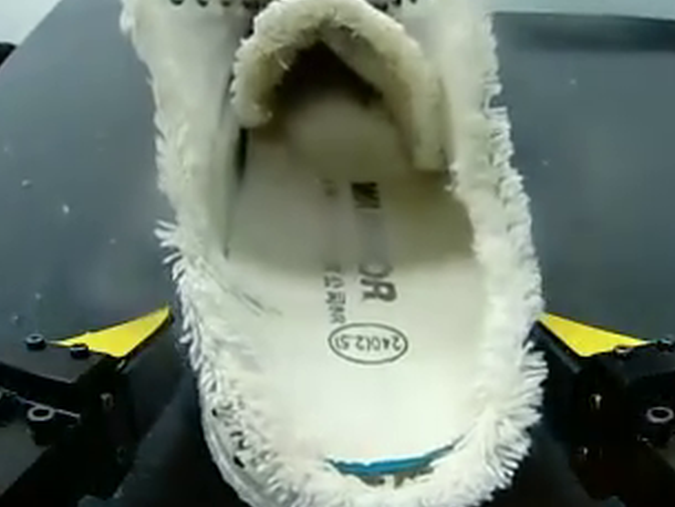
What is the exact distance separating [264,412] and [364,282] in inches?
1.90

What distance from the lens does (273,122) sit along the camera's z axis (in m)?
0.145

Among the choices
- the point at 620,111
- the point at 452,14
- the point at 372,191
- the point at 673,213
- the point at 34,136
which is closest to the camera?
the point at 452,14

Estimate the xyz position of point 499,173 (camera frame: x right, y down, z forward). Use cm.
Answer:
(3.4, -1.6, 9.4)

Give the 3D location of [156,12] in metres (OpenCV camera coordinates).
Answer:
(-0.043, -0.054, 0.093)

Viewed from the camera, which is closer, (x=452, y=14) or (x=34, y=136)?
(x=452, y=14)

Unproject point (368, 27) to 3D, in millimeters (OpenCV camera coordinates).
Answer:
(8, -56, 108)

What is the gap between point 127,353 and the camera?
0.274ft

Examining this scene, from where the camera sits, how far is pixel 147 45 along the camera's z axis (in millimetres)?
90

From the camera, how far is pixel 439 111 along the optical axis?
11.8cm

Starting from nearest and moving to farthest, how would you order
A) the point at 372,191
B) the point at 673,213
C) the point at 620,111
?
the point at 372,191, the point at 673,213, the point at 620,111

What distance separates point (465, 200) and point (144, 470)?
104 mm

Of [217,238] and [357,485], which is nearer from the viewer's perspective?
[357,485]

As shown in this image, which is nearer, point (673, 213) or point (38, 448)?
point (38, 448)

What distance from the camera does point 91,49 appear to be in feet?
0.927

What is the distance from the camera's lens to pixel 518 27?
0.312 m

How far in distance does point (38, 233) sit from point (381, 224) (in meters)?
0.136

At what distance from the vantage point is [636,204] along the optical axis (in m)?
0.174

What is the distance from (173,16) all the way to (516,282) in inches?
3.95

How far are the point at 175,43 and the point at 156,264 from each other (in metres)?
0.080

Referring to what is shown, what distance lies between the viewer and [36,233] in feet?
0.529

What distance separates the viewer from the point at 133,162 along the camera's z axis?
0.630 ft

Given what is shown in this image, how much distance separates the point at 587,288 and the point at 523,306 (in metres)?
0.081
